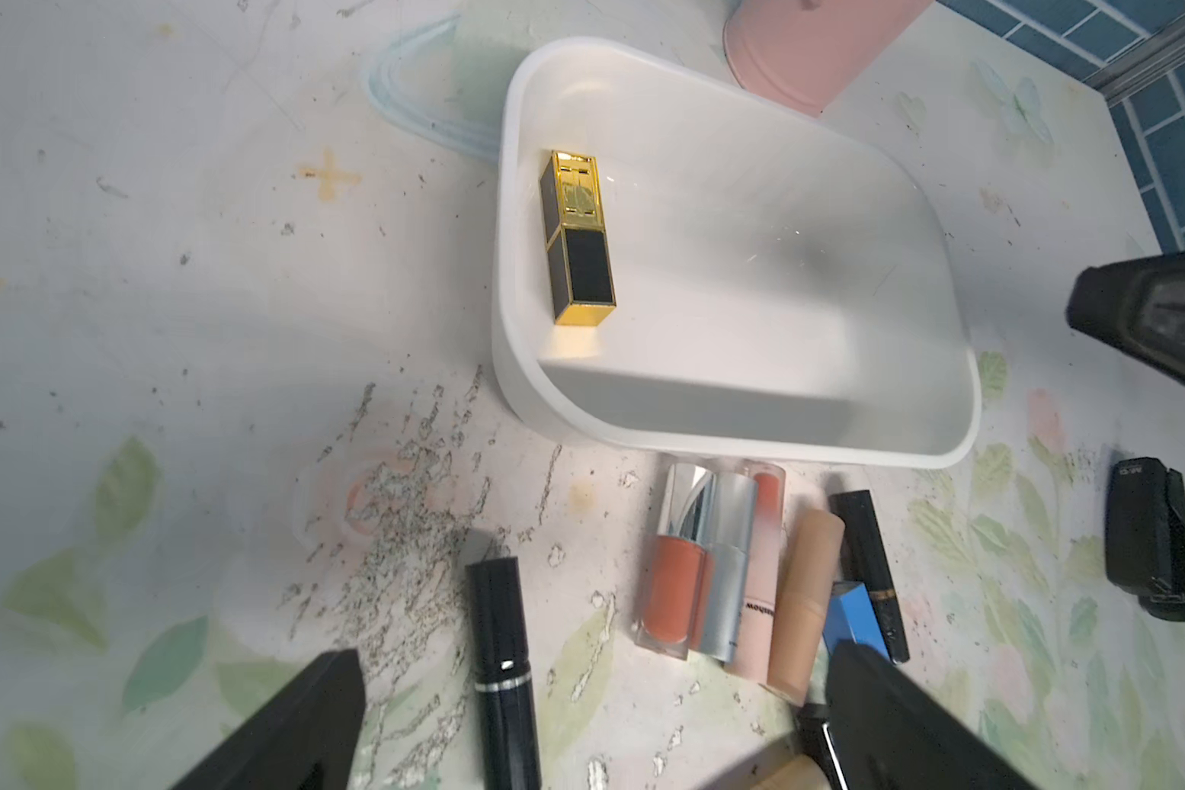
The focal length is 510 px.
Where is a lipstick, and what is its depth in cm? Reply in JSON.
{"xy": [500, 635], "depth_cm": 18.4}
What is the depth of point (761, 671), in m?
0.221
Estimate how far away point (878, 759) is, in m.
0.077
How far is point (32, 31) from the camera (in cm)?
19.2
